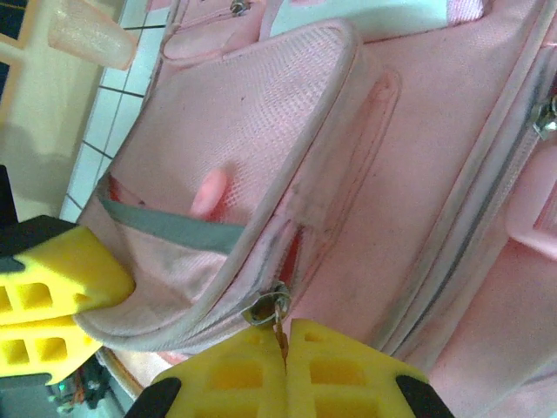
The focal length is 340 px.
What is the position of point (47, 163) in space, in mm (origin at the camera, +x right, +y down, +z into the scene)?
(-441, -94, 650)

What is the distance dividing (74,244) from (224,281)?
0.262ft

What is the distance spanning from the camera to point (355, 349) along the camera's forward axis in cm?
7.2

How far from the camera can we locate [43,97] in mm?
612

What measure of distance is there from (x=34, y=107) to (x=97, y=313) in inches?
25.56

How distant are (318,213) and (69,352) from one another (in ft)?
0.370

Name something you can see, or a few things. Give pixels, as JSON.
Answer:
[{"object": "pocket", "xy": [260, 131]}]

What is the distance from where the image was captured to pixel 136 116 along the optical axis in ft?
1.581

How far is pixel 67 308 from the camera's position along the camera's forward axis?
126 mm

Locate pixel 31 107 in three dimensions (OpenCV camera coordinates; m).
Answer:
(-0.440, -0.187, 0.607)

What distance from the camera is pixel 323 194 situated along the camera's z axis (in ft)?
0.326

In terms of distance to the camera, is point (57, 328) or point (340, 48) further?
point (57, 328)

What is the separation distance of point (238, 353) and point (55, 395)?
565 mm

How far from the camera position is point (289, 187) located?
0.096 metres

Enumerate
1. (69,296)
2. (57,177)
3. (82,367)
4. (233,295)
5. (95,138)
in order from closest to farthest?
(233,295)
(69,296)
(82,367)
(95,138)
(57,177)

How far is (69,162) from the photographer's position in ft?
2.212

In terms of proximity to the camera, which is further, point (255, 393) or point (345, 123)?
point (345, 123)

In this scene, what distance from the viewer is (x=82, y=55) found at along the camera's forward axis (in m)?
0.484
